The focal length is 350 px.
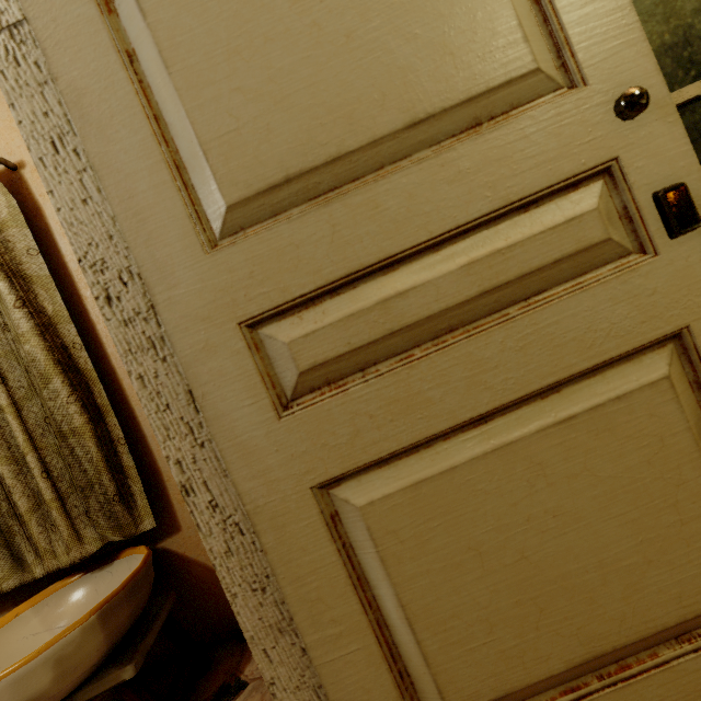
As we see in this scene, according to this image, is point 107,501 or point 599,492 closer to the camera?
point 599,492

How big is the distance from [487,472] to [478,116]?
72 cm

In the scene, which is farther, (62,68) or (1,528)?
(1,528)

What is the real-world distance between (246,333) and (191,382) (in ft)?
0.49

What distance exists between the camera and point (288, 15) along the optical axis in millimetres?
698

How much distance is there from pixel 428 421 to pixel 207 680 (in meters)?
1.55

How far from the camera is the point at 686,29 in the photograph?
1.62 m

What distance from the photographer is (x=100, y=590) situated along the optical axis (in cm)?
152

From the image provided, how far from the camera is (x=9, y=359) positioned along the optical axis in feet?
4.94

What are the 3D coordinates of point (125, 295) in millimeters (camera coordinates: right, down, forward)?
(-478, -117, 744)

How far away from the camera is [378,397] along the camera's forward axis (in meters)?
0.71

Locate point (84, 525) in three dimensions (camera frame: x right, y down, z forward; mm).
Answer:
(-1143, 752, 1508)

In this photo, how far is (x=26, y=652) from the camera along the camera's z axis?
4.37ft

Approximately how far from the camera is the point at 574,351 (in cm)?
71

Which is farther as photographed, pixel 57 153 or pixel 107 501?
pixel 107 501

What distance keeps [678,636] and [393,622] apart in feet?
1.97

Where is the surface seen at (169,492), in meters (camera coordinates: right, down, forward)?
(-0.82, 0.64, 1.59)

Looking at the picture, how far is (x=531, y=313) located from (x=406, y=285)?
257mm

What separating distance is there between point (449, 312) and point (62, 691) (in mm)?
1572

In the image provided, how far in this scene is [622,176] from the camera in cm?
70

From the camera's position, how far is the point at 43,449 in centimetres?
150
